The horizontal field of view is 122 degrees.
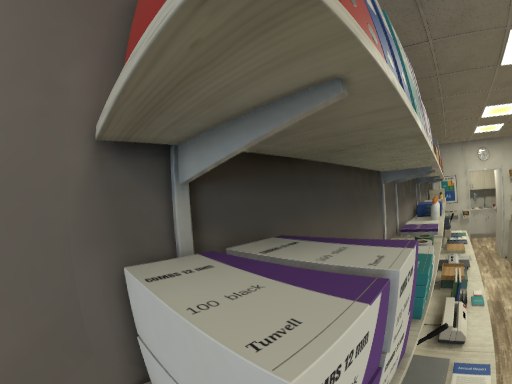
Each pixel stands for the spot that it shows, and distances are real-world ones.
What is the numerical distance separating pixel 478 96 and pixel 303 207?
279.1 centimetres

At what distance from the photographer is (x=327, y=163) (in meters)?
0.630

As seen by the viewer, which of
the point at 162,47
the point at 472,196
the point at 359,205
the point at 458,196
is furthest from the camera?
the point at 472,196

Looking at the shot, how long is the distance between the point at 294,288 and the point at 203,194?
0.738 ft

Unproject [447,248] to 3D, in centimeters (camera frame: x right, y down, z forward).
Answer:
(247.7, 73.1, 235.2)

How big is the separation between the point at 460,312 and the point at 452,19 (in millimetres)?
1723

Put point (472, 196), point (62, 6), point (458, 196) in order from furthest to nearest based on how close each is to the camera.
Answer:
point (472, 196) > point (458, 196) > point (62, 6)

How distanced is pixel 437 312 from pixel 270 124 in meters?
1.829

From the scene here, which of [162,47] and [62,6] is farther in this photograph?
[62,6]

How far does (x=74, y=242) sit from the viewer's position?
0.220 m

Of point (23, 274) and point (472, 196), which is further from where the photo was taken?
point (472, 196)

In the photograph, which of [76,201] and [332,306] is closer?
[332,306]

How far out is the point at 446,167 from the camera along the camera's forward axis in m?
4.201

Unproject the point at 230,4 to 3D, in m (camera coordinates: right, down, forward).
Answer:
(-0.010, -0.077, 0.077)

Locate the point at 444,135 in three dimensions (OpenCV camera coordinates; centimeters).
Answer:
(357.3, -107.1, 348.0)

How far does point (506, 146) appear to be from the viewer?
306.4cm

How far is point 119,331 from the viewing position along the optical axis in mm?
241

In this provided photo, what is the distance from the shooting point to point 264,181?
0.450 m

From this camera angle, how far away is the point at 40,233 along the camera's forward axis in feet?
0.625

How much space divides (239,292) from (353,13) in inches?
8.76

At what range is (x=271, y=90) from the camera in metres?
0.169

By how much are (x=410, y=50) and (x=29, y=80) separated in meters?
1.861

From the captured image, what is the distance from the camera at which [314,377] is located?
0.080 meters
